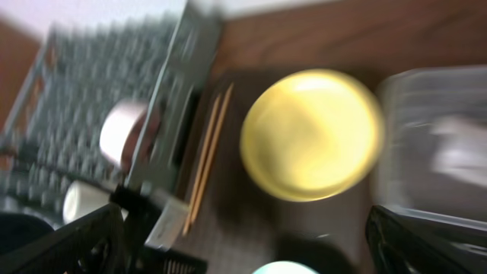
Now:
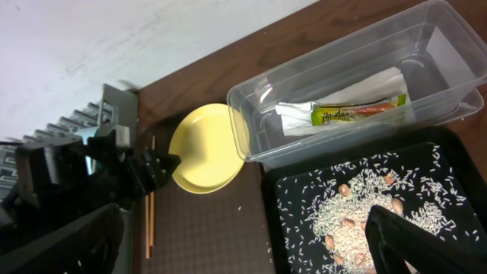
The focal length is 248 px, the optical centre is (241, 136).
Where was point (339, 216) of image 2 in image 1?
out of view
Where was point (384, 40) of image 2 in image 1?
out of view
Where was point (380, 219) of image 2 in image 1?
on the gripper
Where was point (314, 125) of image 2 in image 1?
out of view
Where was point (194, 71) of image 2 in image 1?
[311, 15]
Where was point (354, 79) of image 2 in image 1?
out of view
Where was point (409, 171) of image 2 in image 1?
out of view
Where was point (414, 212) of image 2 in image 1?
out of view
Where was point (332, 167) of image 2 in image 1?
out of view
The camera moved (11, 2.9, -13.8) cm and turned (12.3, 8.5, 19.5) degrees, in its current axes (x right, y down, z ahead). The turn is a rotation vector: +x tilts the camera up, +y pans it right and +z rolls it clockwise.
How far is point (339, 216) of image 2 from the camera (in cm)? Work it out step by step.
Match in image 1: out of view, so can't triangulate
Estimated depth ≈ 36.3 cm
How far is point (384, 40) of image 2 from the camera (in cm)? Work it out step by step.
Match in image 1: out of view, so can't triangulate
Estimated depth ≈ 37.6 cm
